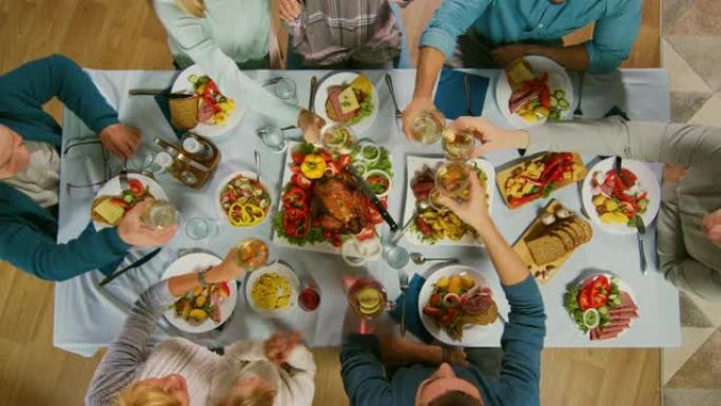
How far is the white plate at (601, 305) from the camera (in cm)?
166.1
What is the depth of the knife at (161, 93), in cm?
173.9
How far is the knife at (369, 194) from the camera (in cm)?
163.4
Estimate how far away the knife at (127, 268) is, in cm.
166.7
